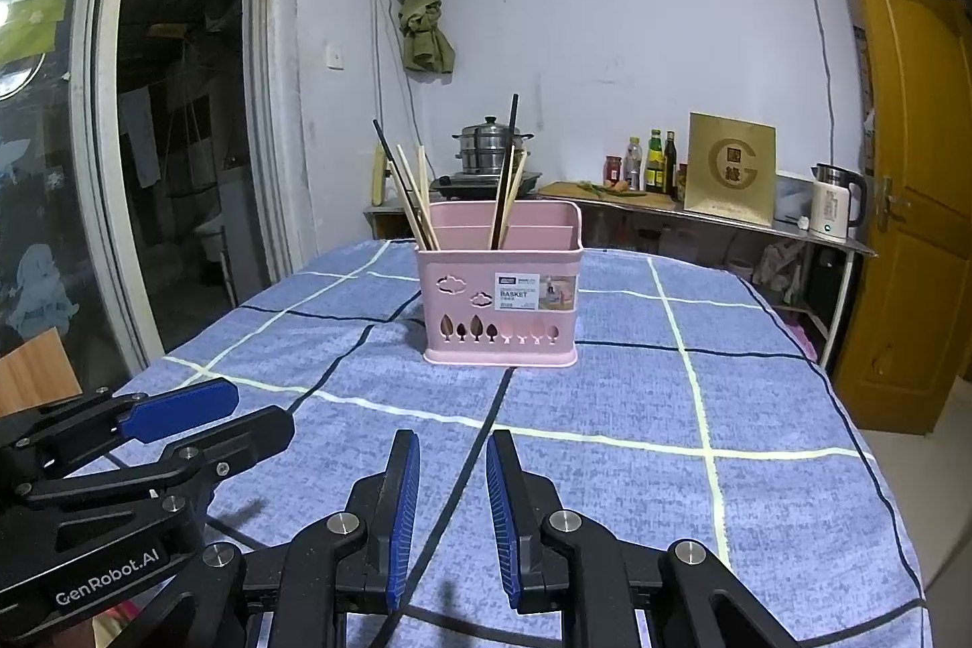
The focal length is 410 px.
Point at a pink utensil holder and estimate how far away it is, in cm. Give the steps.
Position in the image: (472, 327)
Endpoints: (420, 282), (577, 284)
Size in the image = sqrt((577 - 420)**2 + (284 - 282)**2) = 157 px
Actual size ~ 13.7 cm
Depth = focal length * actual size / size in the image = 410 * 13.7 / 157 = 35.8 cm
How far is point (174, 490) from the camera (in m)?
0.093
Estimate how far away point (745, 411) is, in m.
0.276
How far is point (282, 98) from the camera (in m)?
1.089
